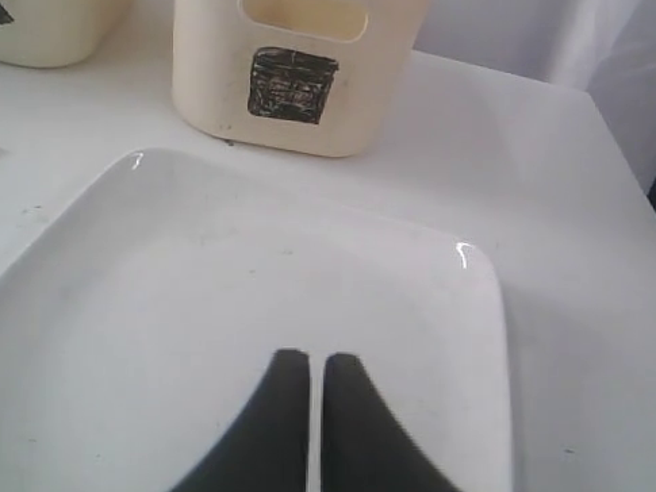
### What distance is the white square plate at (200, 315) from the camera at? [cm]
34

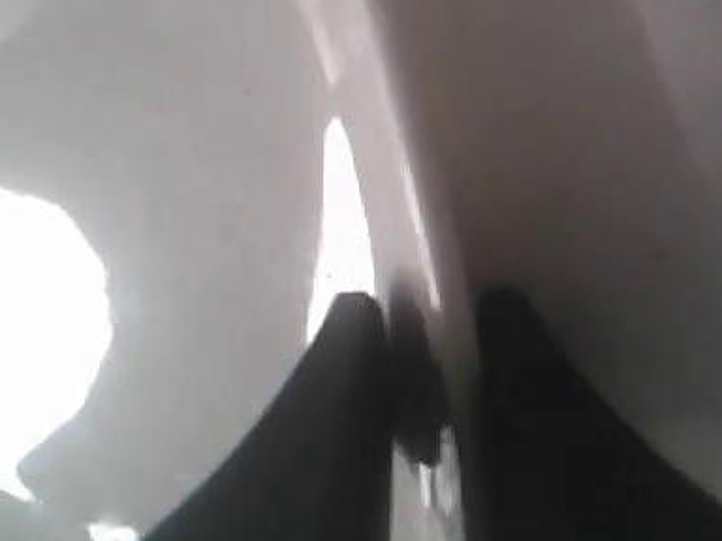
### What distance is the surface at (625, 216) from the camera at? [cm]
11

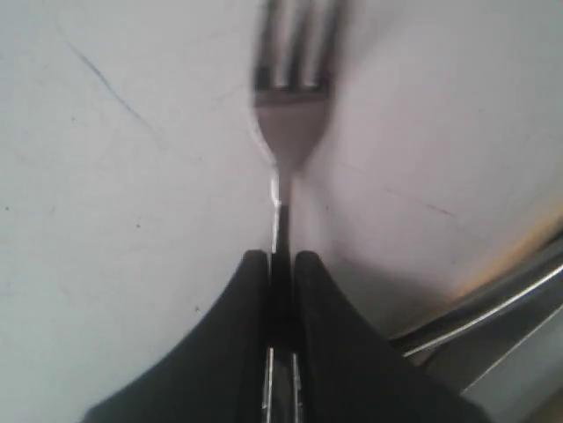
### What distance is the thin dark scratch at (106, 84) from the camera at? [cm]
13

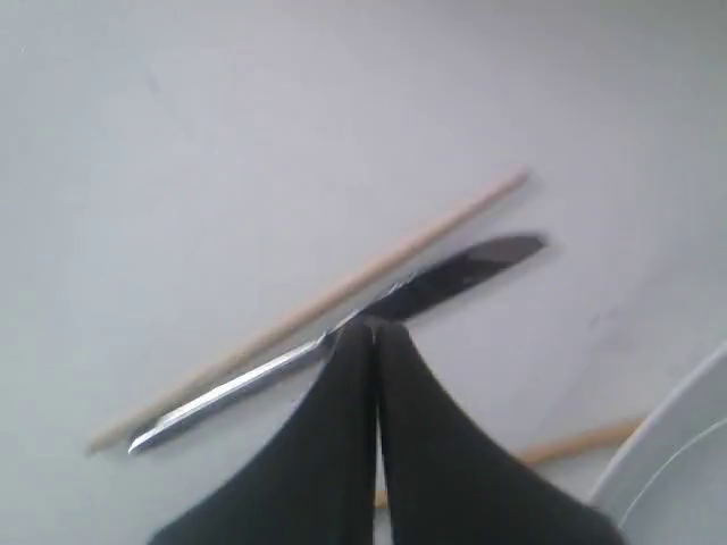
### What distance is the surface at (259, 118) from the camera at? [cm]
26

